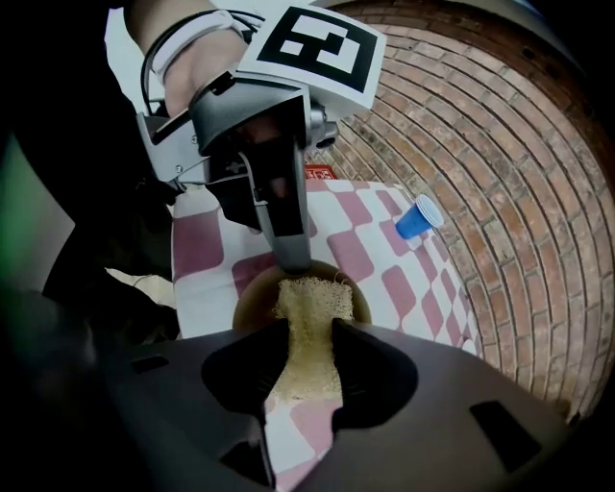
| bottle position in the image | Bottle not visible. |
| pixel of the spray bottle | Spray bottle not found. |
| the tan scrubbing sponge camera depth | 11.1cm. |
| front-most of pixel (180, 251), pixel (346, 165) | Pixel (180, 251). |
